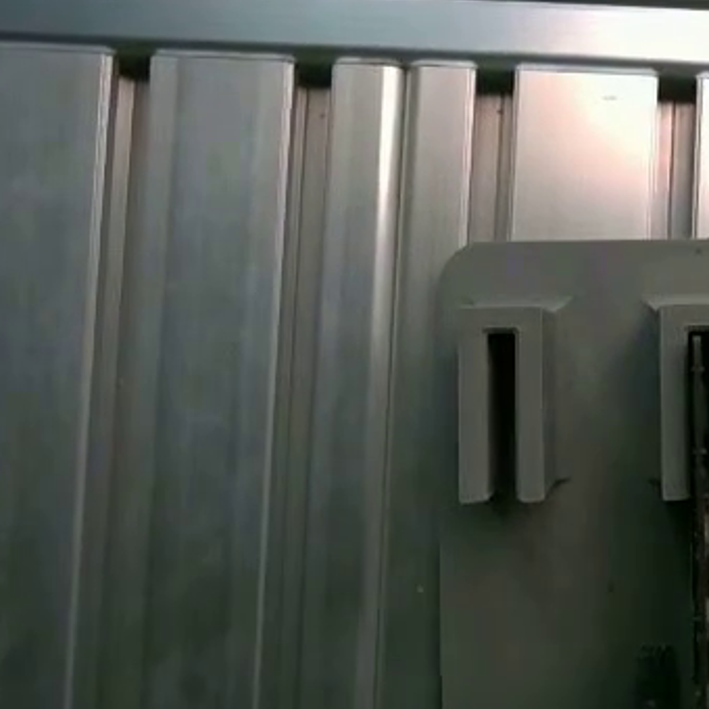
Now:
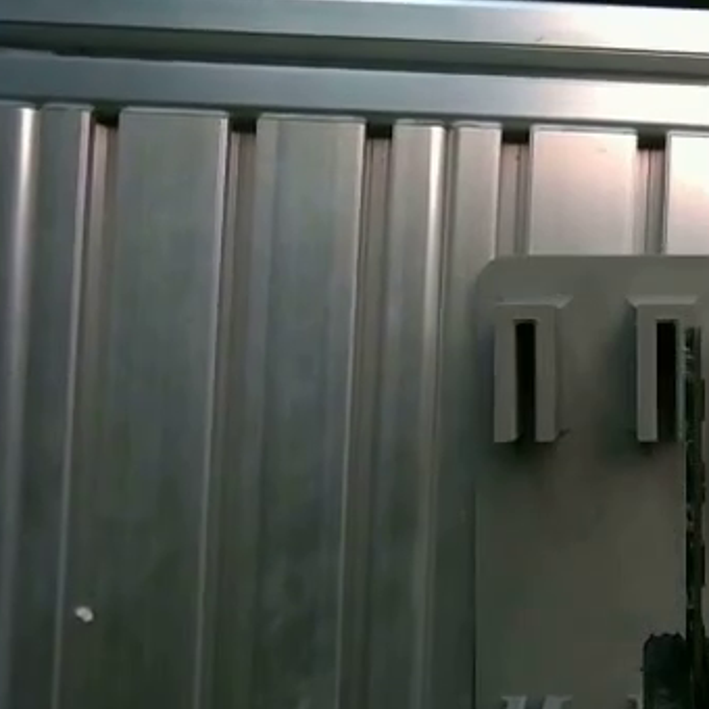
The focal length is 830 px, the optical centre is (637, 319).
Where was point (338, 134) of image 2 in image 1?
[259, 77]
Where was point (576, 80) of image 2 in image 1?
[578, 4]
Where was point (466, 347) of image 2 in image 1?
[427, 362]
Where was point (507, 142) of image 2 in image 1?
[486, 90]
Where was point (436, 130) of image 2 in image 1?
[390, 71]
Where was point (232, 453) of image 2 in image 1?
[111, 506]
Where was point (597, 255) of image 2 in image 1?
[605, 237]
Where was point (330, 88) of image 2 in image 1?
[249, 16]
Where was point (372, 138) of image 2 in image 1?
[306, 85]
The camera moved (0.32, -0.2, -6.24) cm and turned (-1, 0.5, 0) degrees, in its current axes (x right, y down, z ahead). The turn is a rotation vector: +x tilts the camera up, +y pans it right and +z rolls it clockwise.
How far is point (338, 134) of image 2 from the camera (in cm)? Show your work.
Match in image 1: (259, 77)
Lens distortion: small
Corrected for the turn = (259, 77) rotated by (1, -0.5, 0) degrees = (248, 60)
Shift in x = 248 − 338 = -90 px
Pixels from centre = 248 − 637 = -389 px
Depth = (focal length × move right − pixels from centre × move ahead) ÷ shift = (830 × 0.32 − (-389) × (-6.24)) ÷ (-90) = (265.6 − 2427.36) ÷ (-90) = -2161.76 ÷ (-90) = 24.0 cm
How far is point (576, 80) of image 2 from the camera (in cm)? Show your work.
Match in image 1: (578, 4)
Lens distortion: small
Corrected for the turn = (578, 4) rotated by (1, -0.5, 0) degrees = (570, -13)
Shift in y = -13 − 80 = -93 px
Pixels from centre = -13 − 319 = -332 px
Depth = (focal length × move down − pixels from centre × move ahead) ÷ shift = (830 × (-0.2) − (-332) × (-6.24)) ÷ (-93) = (-166 − 2071.68) ÷ (-93) = -2237.68 ÷ (-93) = 24.1 cm
